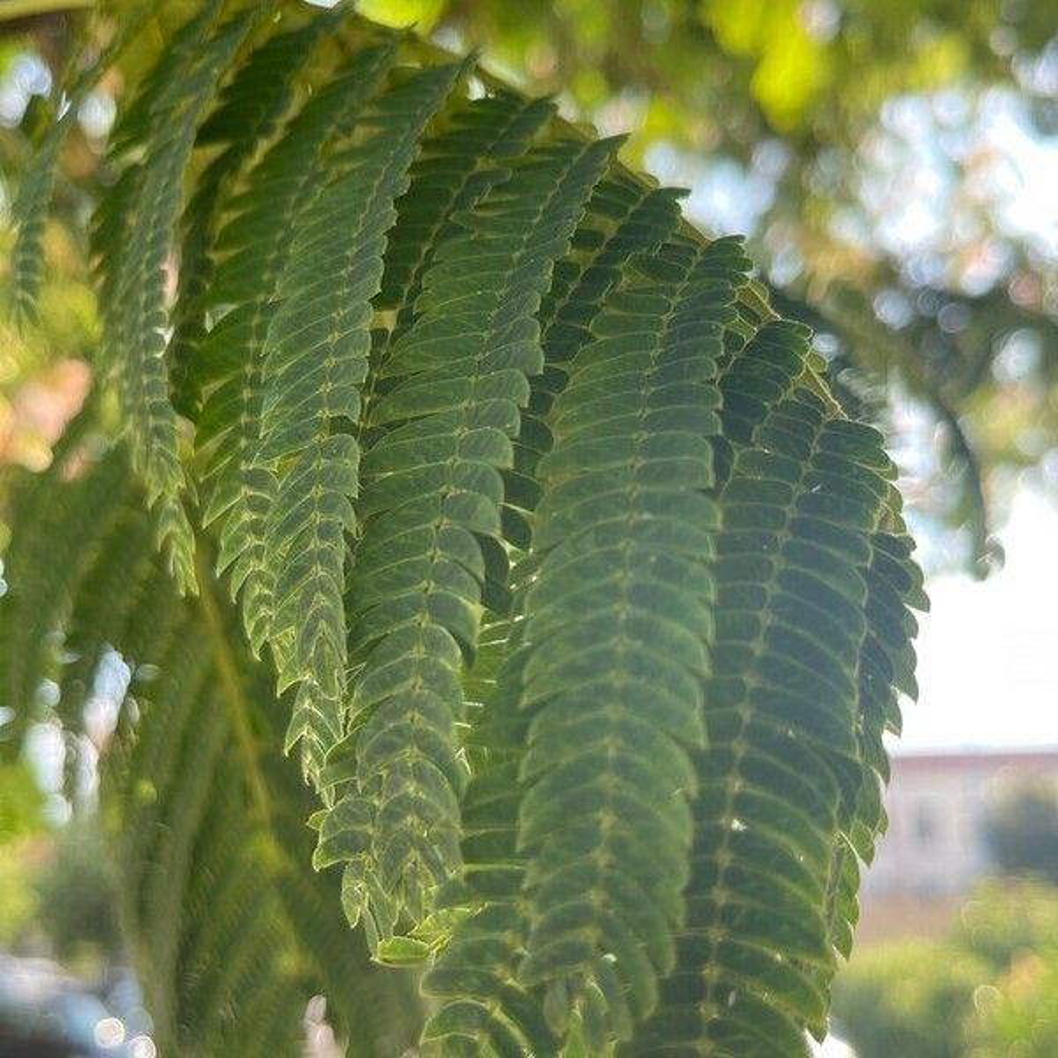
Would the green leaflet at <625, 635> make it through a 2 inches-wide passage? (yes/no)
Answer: Yes.
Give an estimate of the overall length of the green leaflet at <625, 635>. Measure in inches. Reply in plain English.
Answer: Lengthwise, the green leaflet at <625, 635> comes in at around 3.7 inches.
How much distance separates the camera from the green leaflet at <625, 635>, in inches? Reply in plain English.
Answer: The distance from the camera to the green leaflet at <625, 635> is 11.2 inches.
